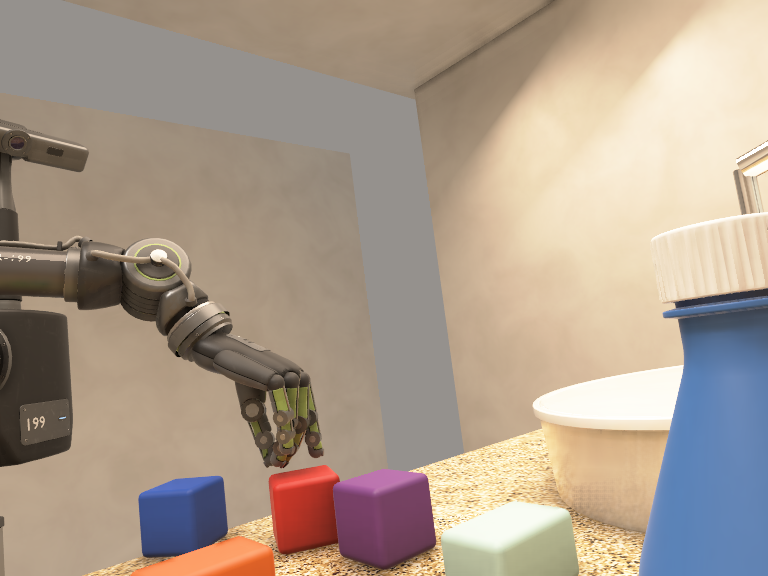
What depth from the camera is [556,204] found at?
109.00 inches

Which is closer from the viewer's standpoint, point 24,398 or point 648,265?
point 24,398

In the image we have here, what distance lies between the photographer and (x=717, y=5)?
221.1cm

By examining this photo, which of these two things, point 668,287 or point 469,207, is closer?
point 668,287

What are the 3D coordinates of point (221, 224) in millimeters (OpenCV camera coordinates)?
(-1095, -428, 3764)

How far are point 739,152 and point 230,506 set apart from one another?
3276 millimetres

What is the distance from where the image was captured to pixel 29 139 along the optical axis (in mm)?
834

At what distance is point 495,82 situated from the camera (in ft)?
9.963

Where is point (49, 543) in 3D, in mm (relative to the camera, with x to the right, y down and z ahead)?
(-1706, 1303, 2849)

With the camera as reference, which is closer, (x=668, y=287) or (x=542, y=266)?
(x=668, y=287)

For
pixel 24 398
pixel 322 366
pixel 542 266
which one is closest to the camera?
pixel 24 398

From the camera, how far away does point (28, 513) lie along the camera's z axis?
110.79 inches

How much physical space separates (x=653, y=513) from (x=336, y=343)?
411.5cm

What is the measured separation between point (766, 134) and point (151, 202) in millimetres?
3201

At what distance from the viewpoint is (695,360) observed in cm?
12.5

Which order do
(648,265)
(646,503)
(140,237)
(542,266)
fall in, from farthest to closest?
(140,237) → (542,266) → (648,265) → (646,503)

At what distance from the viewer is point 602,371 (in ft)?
8.538

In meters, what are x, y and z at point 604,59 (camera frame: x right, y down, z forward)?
(1.013, -1.050, 2.567)

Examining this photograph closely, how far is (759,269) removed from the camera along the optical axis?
116 millimetres

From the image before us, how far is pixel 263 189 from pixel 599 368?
2.586 metres

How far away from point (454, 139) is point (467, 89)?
283 mm

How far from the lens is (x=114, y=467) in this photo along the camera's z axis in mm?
3099

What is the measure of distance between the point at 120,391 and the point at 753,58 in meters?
3.422
